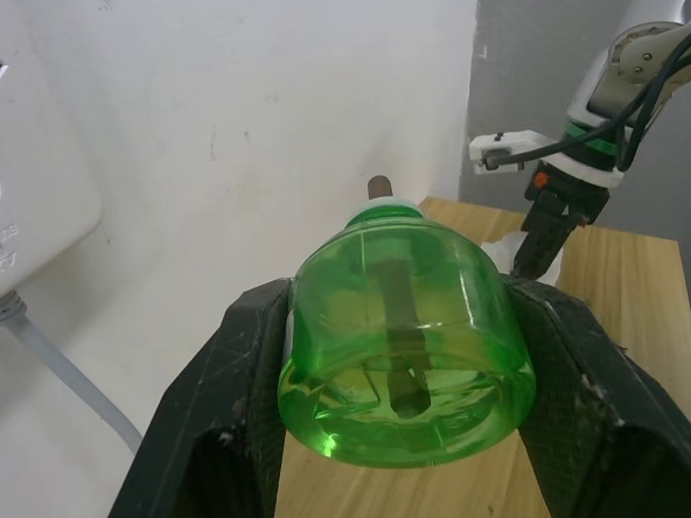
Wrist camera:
[request] please estimate depth for the small translucent green plastic bottle seen at column 405, row 351
Answer in a sentence.
[reply] The camera sees the small translucent green plastic bottle seen at column 405, row 351 at a depth of 6.7 cm.
[request] please estimate depth for point column 183, row 198
Answer in a sentence.
[reply] The camera sees point column 183, row 198 at a depth of 25.4 cm.
[request] please estimate depth for point column 654, row 387
Answer in a sentence.
[reply] The camera sees point column 654, row 387 at a depth of 6.0 cm.
[request] please estimate depth for point column 85, row 503
Answer in a sentence.
[reply] The camera sees point column 85, row 503 at a depth of 23.6 cm.
[request] please estimate depth for point column 196, row 36
Answer in a sentence.
[reply] The camera sees point column 196, row 36 at a depth of 23.8 cm.
[request] please estimate depth for point column 252, row 131
Answer in a sentence.
[reply] The camera sees point column 252, row 131 at a depth of 29.2 cm.
[request] what is distance between the small translucent green plastic bottle seen at column 405, row 351 and point column 389, row 326
Answer in a sentence.
[reply] From the small translucent green plastic bottle seen at column 405, row 351 to point column 389, row 326 it is 0.4 cm.
[request] how far between point column 196, row 36 and point column 654, row 387
Answer in a sentence.
[reply] Point column 654, row 387 lies at a distance from point column 196, row 36 of about 25.1 cm.
